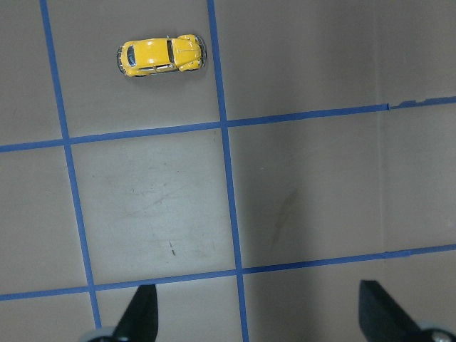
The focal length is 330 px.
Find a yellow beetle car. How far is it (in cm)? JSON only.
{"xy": [154, 56], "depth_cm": 45.5}
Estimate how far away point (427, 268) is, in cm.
54.8
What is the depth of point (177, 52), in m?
0.46
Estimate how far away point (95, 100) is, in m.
0.50
